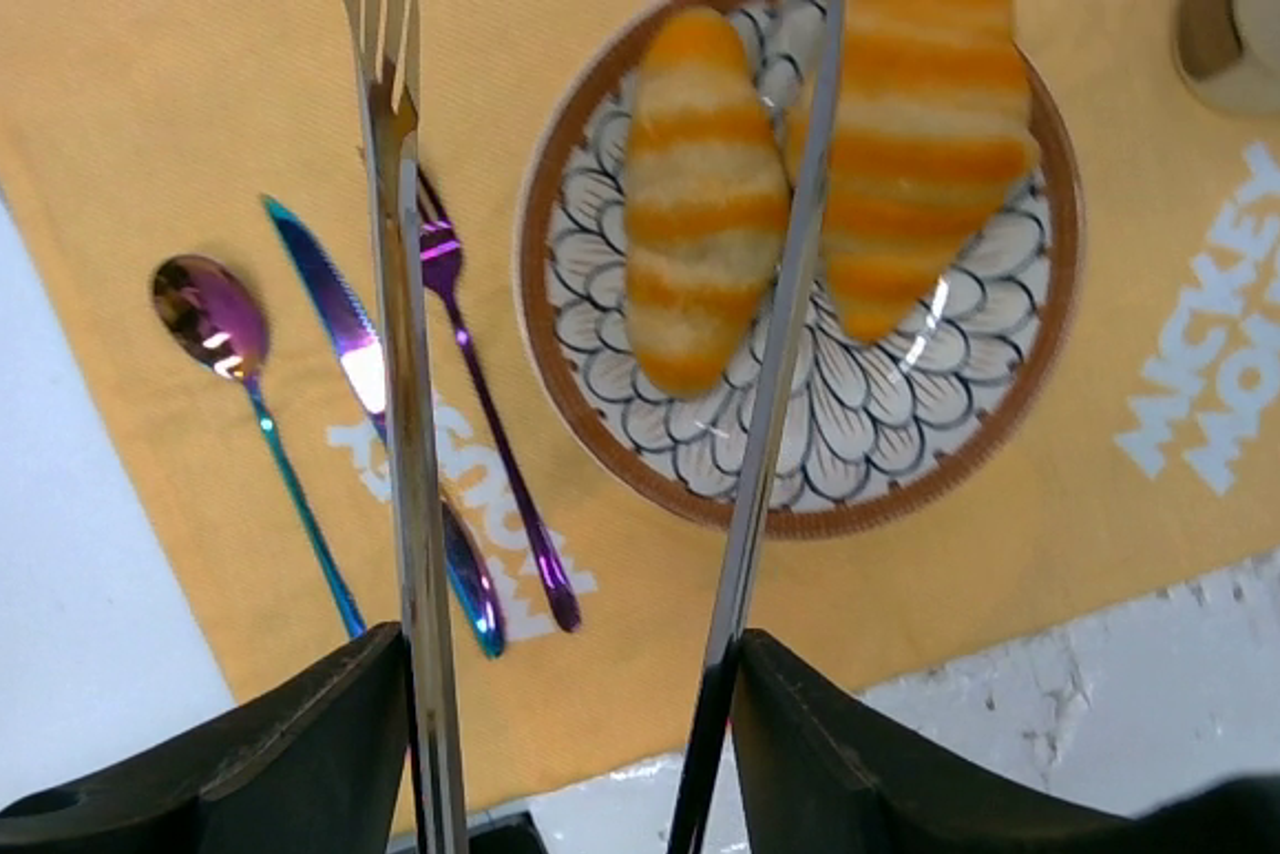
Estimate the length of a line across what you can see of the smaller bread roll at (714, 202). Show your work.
Actual size ~ 5.7 cm
Opposite edges: (626, 202), (788, 202)
Size in the image = 788 - 626 = 162 px
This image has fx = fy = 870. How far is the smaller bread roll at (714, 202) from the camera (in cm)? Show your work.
Depth = focal length * actual size / size in the image = 870 * 5.7 / 162 = 30.6 cm
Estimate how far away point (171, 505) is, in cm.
38.2
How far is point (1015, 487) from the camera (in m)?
0.356
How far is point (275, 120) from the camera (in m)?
0.348
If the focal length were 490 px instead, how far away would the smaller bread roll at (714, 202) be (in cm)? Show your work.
Depth = focal length * actual size / size in the image = 490 * 5.7 / 162 = 17.2 cm
